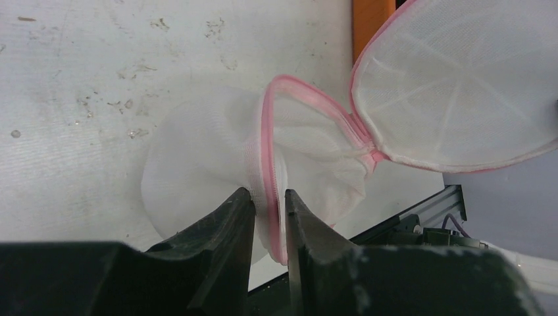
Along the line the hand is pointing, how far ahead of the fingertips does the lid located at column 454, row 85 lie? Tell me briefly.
Still 8.5 cm.
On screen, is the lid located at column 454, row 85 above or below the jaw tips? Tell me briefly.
The lid located at column 454, row 85 appears above the jaw tips in the image.
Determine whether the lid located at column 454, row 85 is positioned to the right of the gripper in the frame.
Yes
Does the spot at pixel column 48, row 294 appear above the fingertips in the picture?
No.
